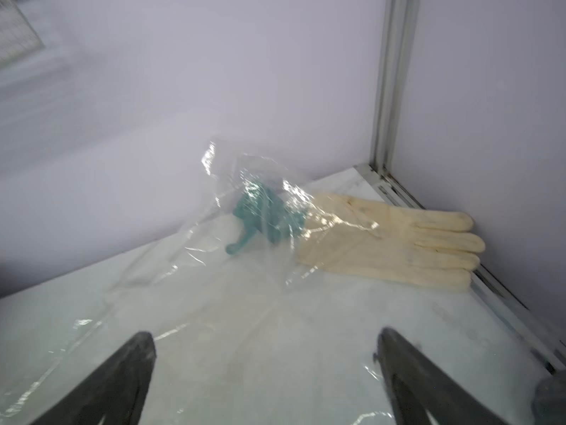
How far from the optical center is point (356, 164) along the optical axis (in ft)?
1.788

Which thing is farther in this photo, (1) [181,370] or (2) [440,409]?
(1) [181,370]

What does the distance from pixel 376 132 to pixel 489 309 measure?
12.90 inches

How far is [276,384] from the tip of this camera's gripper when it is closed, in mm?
236

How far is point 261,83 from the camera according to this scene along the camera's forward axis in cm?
39.2

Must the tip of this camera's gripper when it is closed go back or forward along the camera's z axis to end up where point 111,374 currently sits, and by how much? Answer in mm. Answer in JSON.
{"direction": "back", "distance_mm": 26}

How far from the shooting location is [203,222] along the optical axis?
0.477 m

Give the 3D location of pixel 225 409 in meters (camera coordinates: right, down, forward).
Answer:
(-0.068, 0.214, 0.274)

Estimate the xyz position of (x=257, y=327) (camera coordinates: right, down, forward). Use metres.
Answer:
(-0.037, 0.149, 0.330)

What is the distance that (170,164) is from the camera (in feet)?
1.358

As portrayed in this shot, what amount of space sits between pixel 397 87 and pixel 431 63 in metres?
0.075

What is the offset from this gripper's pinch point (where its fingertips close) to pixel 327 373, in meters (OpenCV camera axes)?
(0.059, 0.126, 0.192)

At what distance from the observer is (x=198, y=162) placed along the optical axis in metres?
0.429

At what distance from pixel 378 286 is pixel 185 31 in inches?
16.52

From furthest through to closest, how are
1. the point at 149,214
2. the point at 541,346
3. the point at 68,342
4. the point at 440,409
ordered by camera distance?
the point at 149,214, the point at 68,342, the point at 541,346, the point at 440,409

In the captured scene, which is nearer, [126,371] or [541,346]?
[126,371]

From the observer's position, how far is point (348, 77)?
16.85 inches

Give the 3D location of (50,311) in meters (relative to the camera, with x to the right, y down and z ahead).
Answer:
(-0.415, 0.165, 0.388)

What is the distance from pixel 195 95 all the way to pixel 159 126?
0.076 metres

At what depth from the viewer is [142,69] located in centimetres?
31.4

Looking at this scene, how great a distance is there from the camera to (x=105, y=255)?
0.470m

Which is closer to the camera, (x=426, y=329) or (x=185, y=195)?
(x=426, y=329)

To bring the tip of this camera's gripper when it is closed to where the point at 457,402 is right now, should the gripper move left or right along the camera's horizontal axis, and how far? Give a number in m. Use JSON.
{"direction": "right", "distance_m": 0.053}

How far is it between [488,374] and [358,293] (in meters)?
0.143

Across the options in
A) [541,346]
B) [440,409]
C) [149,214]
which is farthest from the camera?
[149,214]

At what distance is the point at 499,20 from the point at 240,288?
425 mm

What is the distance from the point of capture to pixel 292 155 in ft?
1.593
